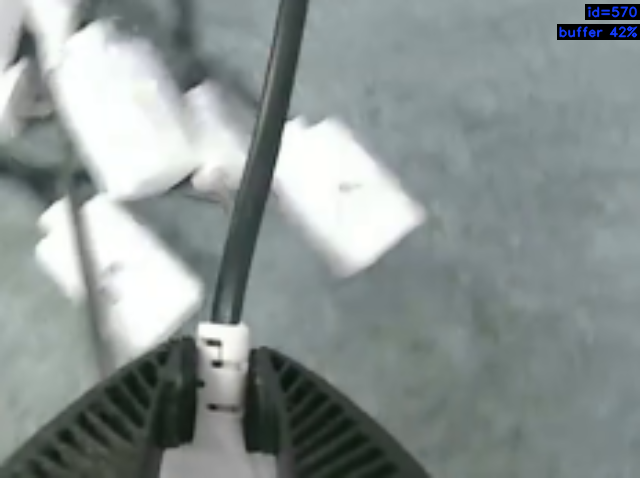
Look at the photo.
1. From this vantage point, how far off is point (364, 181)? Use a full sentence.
The camera is separated from point (364, 181) by 24.0 centimeters.
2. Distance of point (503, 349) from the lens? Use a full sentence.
The camera is separated from point (503, 349) by 25.5 centimeters.
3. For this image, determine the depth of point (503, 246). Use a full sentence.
The image puts point (503, 246) at a depth of 26.4 centimeters.
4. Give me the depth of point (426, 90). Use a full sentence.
The distance from the camera to point (426, 90) is 27.3 centimeters.
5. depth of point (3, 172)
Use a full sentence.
In camera coordinates, point (3, 172) has a depth of 22.9 centimeters.
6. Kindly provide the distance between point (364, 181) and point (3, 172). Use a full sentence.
Measured in 3D, the distance from point (364, 181) to point (3, 172) is 12.4 centimeters.
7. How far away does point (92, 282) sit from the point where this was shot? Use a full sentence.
Point (92, 282) lies at roughly 20.9 centimeters from the camera.
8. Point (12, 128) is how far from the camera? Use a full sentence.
The z-distance from the camera to point (12, 128) is 22.8 centimeters.
